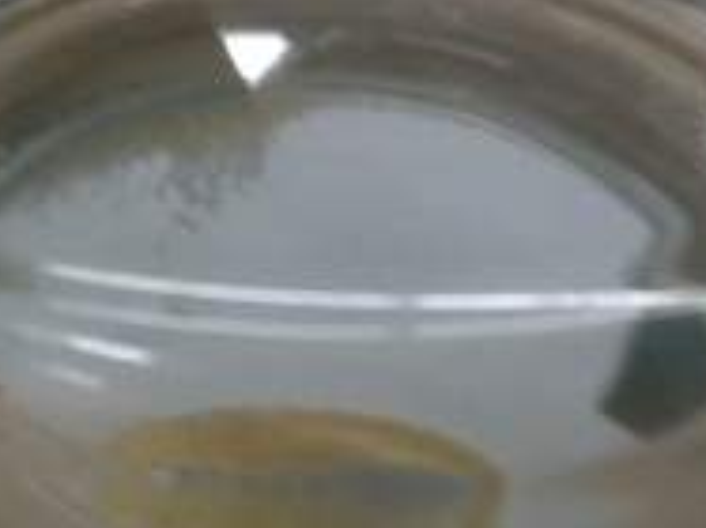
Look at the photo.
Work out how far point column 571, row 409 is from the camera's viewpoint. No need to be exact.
0.18 m.
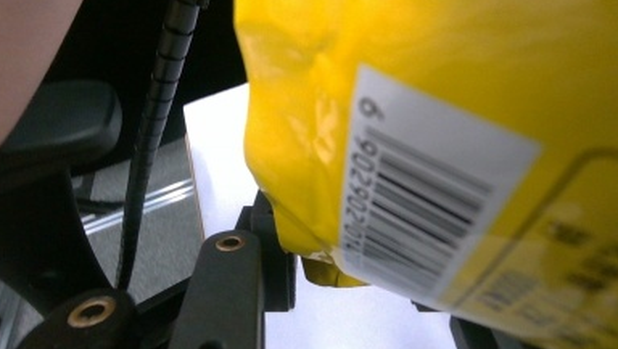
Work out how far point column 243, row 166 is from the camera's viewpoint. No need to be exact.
0.28 m.
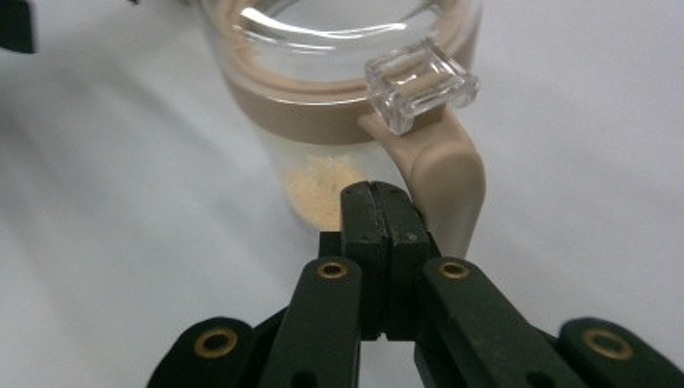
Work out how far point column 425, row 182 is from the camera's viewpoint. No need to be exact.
0.08 m.
